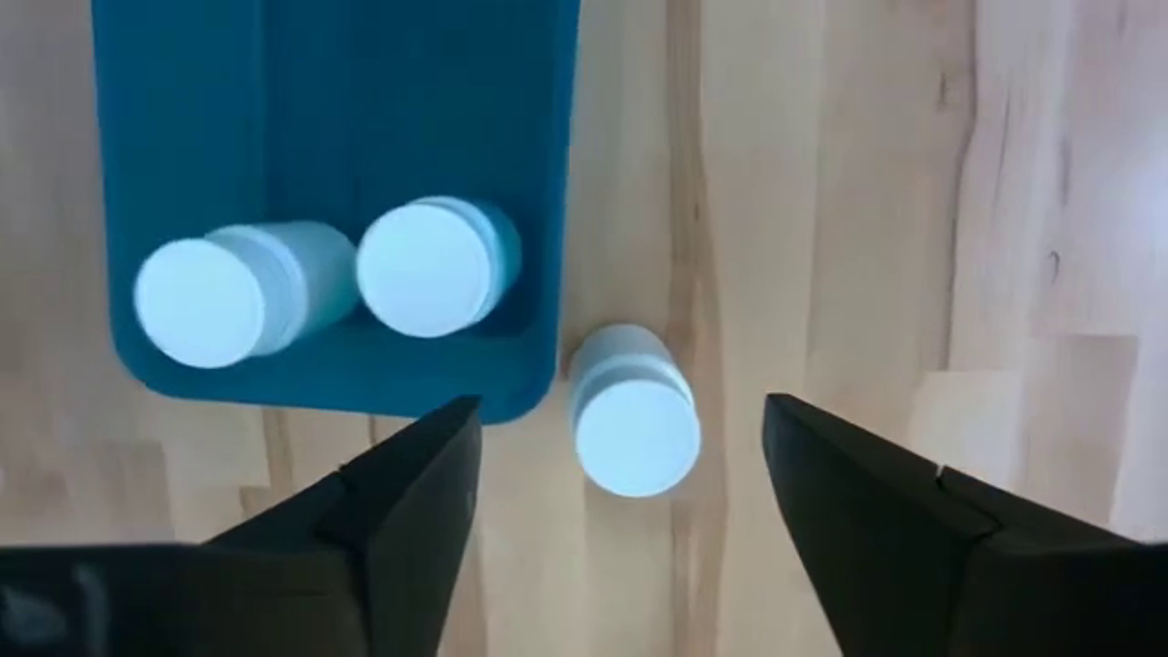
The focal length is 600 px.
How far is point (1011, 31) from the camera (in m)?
0.21
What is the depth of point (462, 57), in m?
0.21
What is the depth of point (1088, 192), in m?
0.22
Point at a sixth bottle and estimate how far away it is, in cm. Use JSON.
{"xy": [636, 415], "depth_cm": 16.9}
